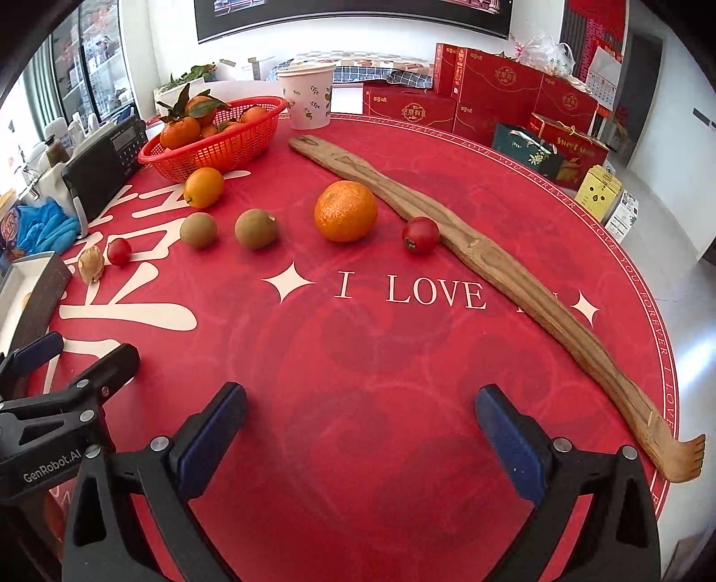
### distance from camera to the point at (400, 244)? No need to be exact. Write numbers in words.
sixteen centimetres

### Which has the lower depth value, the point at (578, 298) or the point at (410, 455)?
the point at (410, 455)

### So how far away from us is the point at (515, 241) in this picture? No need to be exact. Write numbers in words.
seventeen centimetres

